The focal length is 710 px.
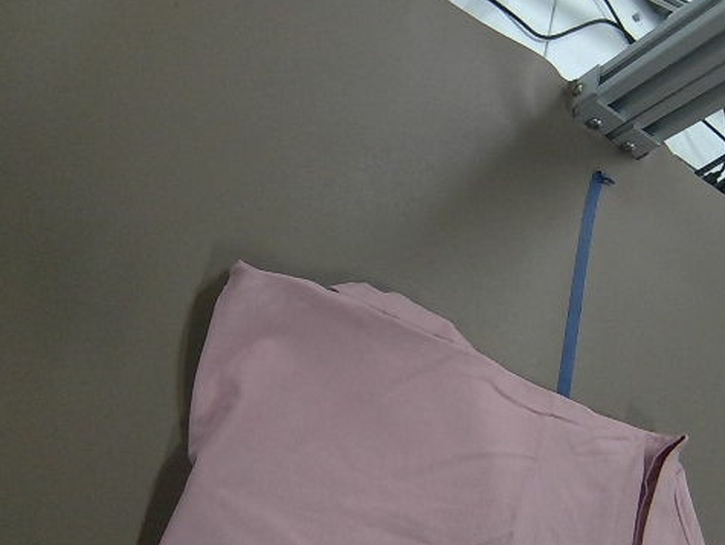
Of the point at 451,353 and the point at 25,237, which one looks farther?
the point at 451,353

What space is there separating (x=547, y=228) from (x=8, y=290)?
30.3 centimetres

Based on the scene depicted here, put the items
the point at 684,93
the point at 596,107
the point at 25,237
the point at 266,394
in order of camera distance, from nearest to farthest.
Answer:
the point at 25,237
the point at 266,394
the point at 684,93
the point at 596,107

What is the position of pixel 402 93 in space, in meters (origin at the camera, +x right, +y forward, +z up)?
(0.023, 0.419, 0.104)

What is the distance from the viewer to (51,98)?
32.0 centimetres

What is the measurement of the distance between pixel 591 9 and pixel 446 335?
0.489 m

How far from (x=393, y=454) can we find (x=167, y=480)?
0.108 metres

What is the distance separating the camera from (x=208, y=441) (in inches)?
11.89

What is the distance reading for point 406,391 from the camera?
0.358 m

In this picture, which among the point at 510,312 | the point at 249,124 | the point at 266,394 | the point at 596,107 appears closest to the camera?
the point at 266,394

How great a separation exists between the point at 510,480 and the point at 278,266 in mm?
167

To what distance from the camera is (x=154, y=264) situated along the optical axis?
12.53 inches

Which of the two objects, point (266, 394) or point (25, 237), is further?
point (266, 394)

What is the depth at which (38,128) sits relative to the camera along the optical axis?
313 millimetres

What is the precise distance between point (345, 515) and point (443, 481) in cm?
5.8

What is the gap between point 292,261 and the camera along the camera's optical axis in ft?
1.158

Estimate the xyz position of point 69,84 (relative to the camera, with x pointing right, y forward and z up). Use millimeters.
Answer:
(-131, 326, 84)

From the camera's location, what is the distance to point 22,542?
261 mm

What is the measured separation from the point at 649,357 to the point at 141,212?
1.064 feet

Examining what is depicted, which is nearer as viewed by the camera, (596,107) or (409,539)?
(409,539)

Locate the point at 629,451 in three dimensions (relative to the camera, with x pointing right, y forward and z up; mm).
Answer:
(161, 420, -108)

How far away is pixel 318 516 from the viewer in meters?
0.314

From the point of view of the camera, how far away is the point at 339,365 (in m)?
0.345
